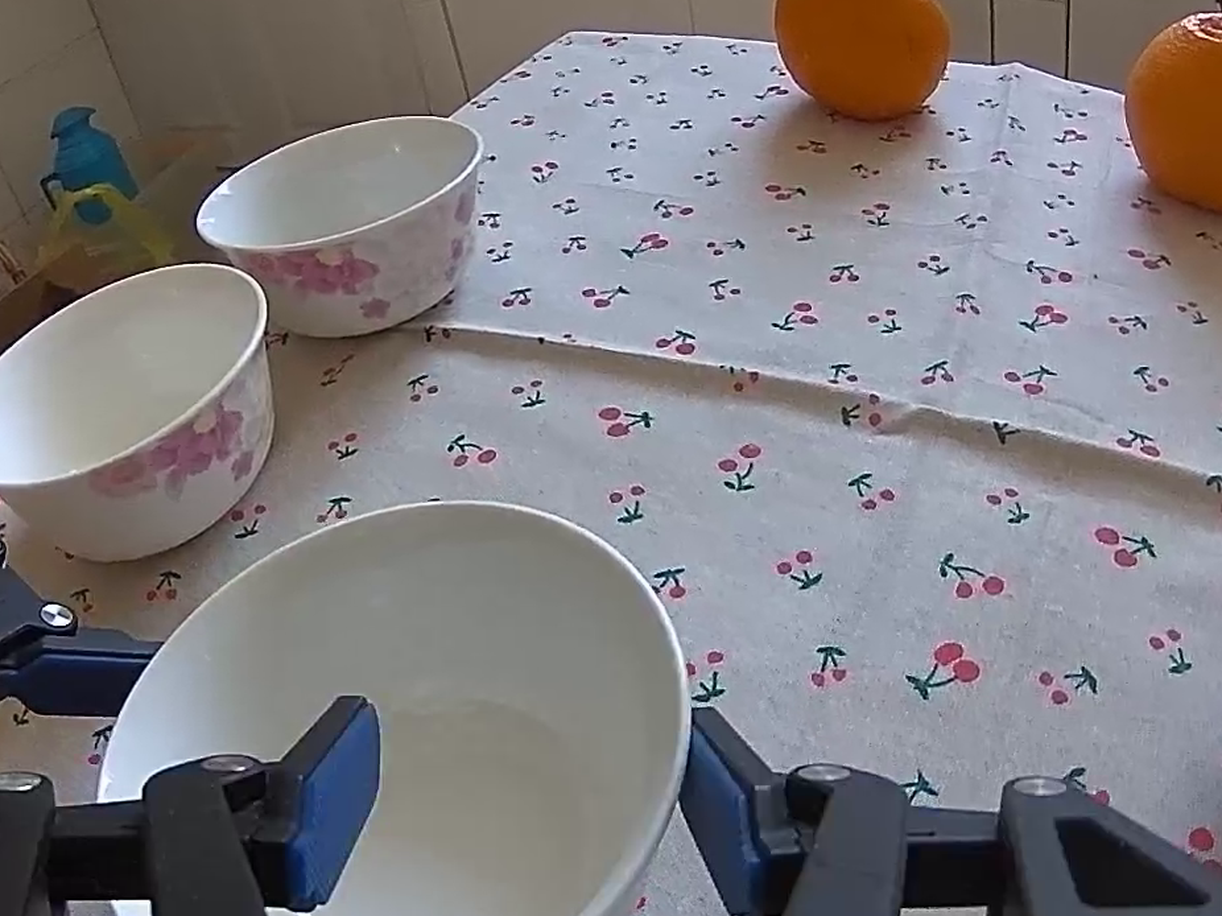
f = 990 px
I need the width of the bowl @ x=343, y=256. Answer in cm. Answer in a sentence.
For the bowl @ x=343, y=256, the width is 8.7 centimeters.
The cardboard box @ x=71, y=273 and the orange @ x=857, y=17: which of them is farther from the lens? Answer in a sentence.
Between the cardboard box @ x=71, y=273 and the orange @ x=857, y=17, the greater distance from the camera belongs to the cardboard box.
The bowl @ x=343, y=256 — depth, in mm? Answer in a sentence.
The bowl @ x=343, y=256 has a depth from the camera of 312 millimeters.
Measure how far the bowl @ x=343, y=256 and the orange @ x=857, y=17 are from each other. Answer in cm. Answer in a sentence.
A string stretched from the bowl @ x=343, y=256 to the orange @ x=857, y=17 would measure 25.0 centimeters.
